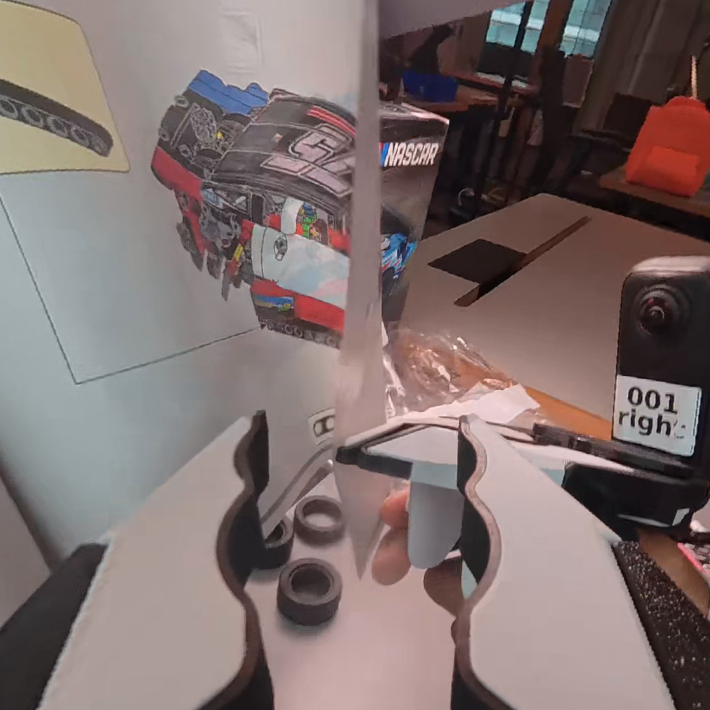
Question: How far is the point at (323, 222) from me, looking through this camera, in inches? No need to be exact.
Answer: About 9 inches

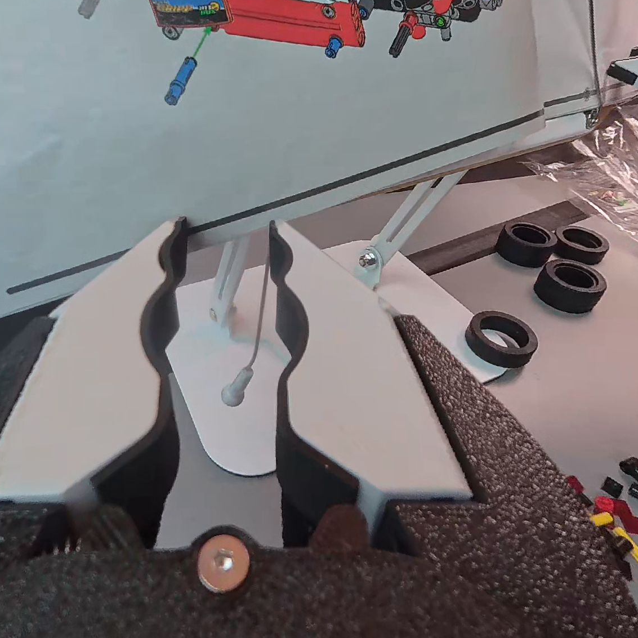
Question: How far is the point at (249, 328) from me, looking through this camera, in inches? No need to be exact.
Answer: About 13 inches

